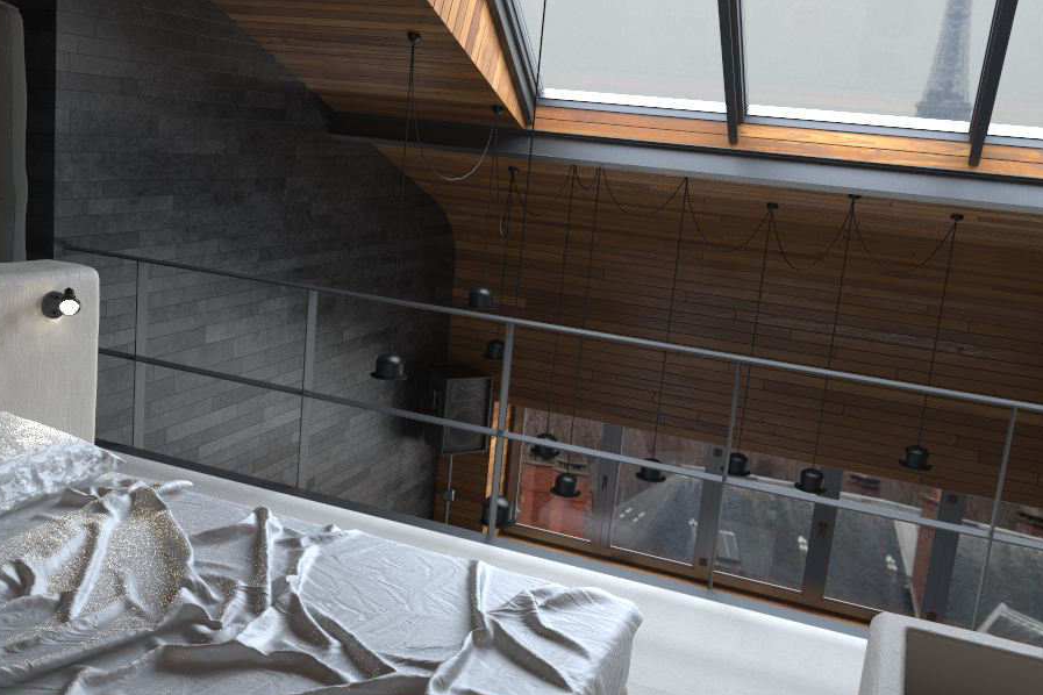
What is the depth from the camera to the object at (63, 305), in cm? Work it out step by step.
Edges: (41, 309), (79, 300)
Real size parallel to the image plane ≈ 11.7 cm
Size in the image = √((79 - 41)² + (309 - 300)²) = 39 px
Focal length ≈ 1030 px
Depth = focal length · real size / size in the image = 1030 · 11.7 / 39 = 309.0 cm
